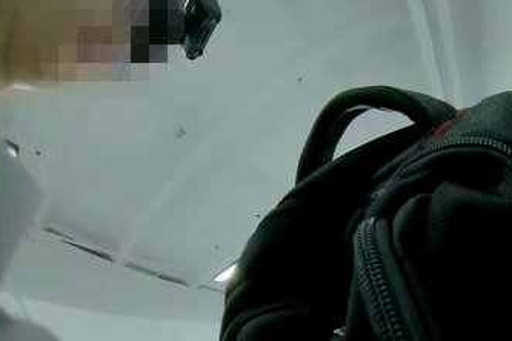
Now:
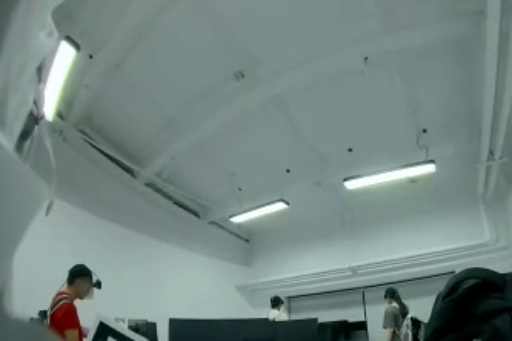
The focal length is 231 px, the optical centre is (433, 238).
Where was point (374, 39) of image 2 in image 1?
[301, 57]
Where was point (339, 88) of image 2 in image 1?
[281, 117]
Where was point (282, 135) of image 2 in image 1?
[240, 181]
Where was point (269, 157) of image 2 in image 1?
[235, 206]
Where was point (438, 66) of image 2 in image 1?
[376, 67]
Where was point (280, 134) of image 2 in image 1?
[238, 180]
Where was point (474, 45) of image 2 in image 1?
[406, 35]
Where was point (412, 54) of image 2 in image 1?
[345, 62]
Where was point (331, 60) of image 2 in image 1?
[265, 91]
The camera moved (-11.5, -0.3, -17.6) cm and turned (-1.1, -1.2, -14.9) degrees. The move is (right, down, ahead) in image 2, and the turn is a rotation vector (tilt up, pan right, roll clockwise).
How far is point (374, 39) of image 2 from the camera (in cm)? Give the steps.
Match in image 1: (301, 57)
Lens distortion: too large to triangulate
Estimated depth: about 168.0 cm
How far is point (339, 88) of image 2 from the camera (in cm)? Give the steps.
Match in image 1: (281, 117)
Lens distortion: too large to triangulate
Estimated depth: about 210.0 cm
